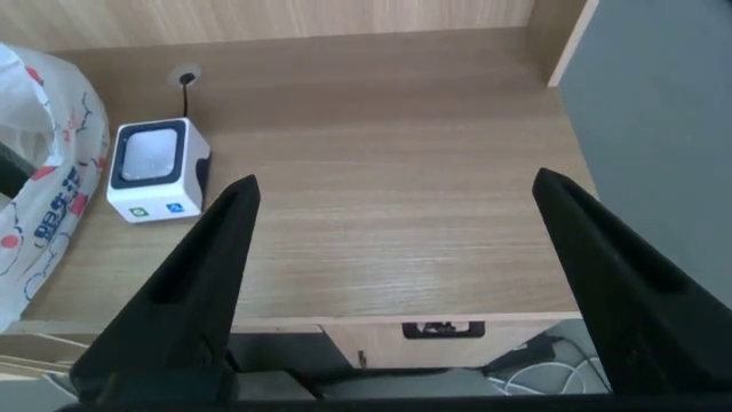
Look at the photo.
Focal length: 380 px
distant one of the spot at 391,210, the spot at 619,131: The spot at 619,131.
the spot at 32,374 camera depth: 110 cm.
the spot at 580,119 depth (from camera): 140 cm.
